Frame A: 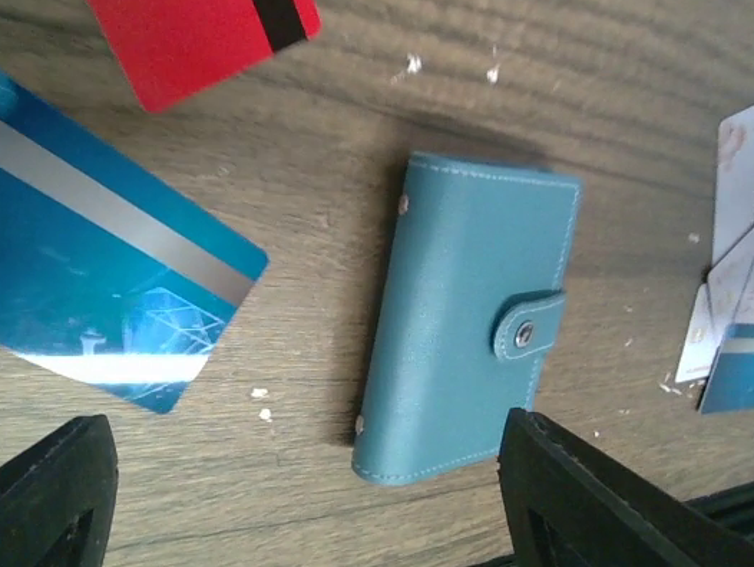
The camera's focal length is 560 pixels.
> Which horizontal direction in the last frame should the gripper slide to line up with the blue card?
left
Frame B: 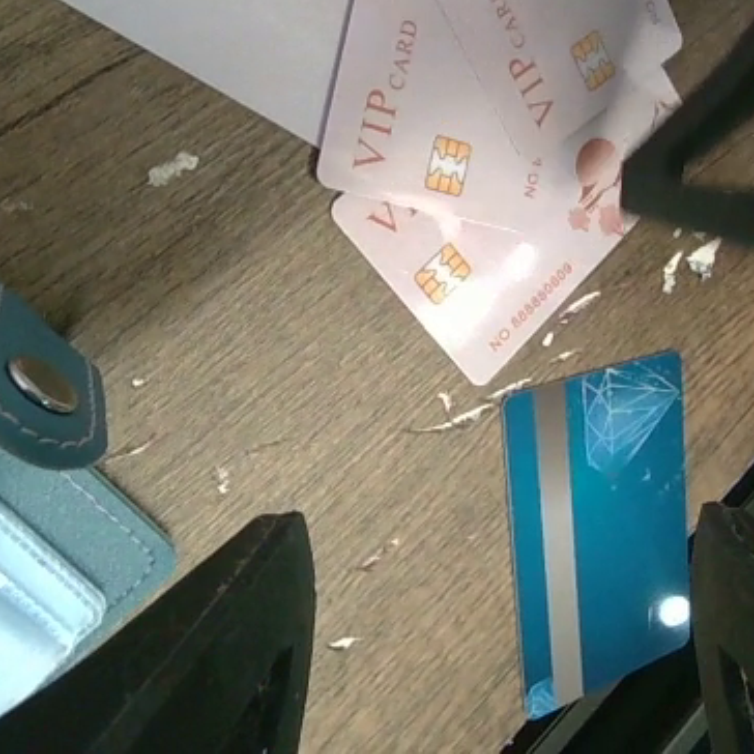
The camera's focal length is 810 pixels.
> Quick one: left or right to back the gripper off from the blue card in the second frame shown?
left
